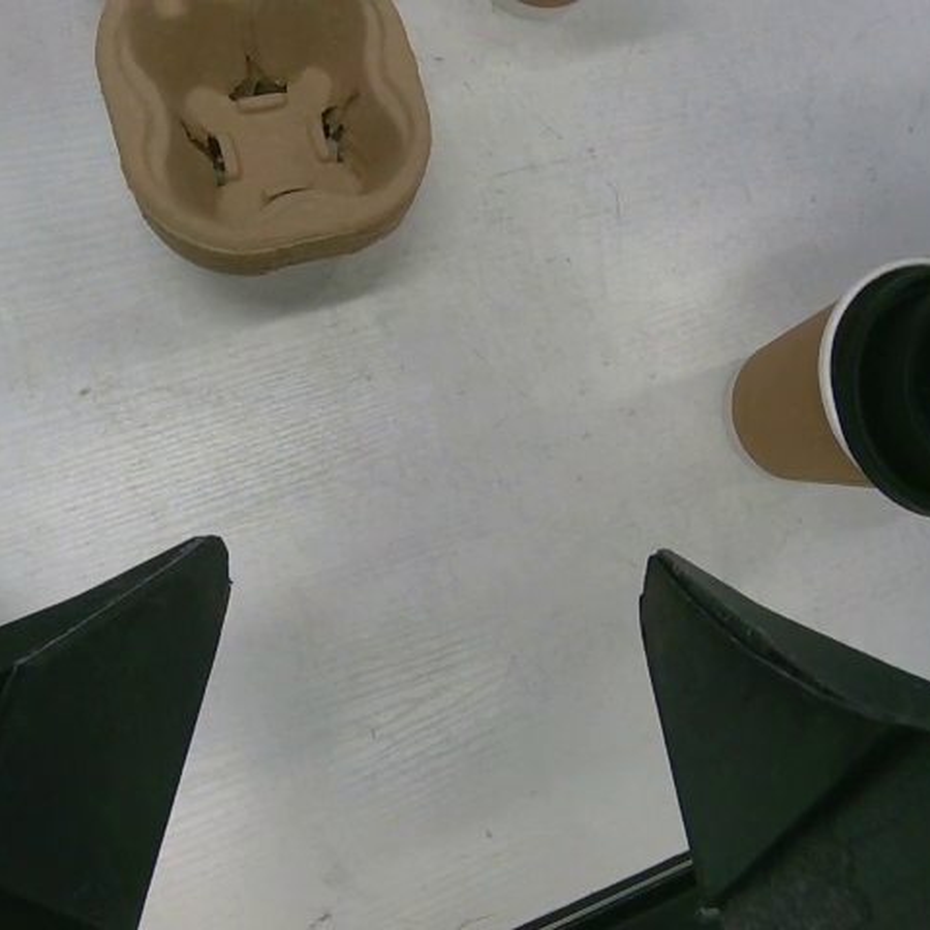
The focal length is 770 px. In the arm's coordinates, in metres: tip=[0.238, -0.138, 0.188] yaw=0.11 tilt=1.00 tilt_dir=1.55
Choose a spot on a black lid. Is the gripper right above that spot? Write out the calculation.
Black lid: pixel (923, 359)
Spot straight below the gripper: (365, 555)
Error right in the picture ≈ 0.173 m
Error up in the picture ≈ 0.066 m
Picture right, in the arm's axes = (cos(yaw), sin(yaw)) = (cos(0.11), sin(0.11)) = (0.994, 0.110)
Picture up, in the arm's axes = (-sin(yaw), cos(yaw)) = (-0.110, 0.994)
Move = error right × picture right + error up × picture up = 0.173 × (0.994, 0.110) + 0.066 × (-0.110, 0.994) = (0.165, 0.085) m
New position = tip + move = (0.238, -0.138) + (0.165, 0.085) = (0.403, -0.053) m
Length of the move = √(0.165² + 0.085²) = 0.186 m
Lined up (within 0.02 m)? 0.186 ≥ 0.02, so no
